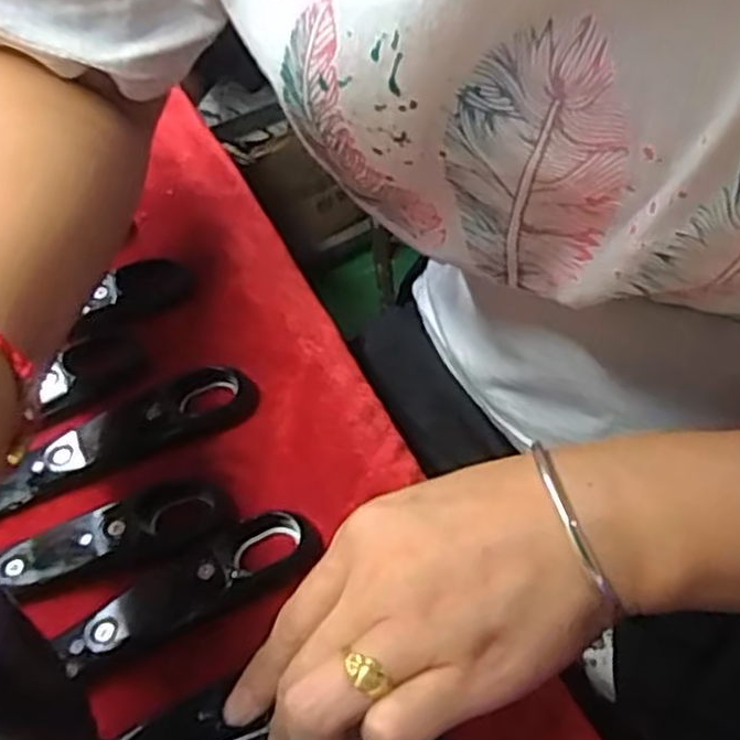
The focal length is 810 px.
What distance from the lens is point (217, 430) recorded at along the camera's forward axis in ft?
1.169

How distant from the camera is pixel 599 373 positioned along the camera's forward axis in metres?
0.324

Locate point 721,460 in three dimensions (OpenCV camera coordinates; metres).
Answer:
(0.101, 0.026, 0.229)

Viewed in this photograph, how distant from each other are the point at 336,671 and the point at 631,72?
16.6cm

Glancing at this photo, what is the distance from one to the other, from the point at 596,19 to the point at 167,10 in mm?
178

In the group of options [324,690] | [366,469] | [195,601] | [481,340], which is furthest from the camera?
[481,340]

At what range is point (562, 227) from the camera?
250 mm

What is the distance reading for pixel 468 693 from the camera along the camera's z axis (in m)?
0.209

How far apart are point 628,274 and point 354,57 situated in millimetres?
97

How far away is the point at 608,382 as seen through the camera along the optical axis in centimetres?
32.1

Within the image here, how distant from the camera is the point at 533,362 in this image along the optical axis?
0.348 m

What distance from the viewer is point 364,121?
24.2cm

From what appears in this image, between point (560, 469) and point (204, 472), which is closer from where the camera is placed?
point (560, 469)

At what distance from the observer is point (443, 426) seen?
438 mm

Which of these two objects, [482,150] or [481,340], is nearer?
[482,150]

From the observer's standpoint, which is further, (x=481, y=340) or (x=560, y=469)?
(x=481, y=340)

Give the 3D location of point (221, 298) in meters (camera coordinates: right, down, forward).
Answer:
(-0.073, -0.034, 0.406)

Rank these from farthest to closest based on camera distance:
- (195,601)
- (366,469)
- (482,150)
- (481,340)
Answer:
(481,340) > (366,469) > (195,601) > (482,150)

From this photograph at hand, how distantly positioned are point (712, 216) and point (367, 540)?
0.128 m

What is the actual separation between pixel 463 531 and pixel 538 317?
144 mm

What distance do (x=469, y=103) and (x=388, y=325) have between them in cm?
29.4

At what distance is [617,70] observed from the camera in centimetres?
19.5

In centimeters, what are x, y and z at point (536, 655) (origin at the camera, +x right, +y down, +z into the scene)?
(4.6, 7.8, 21.4)
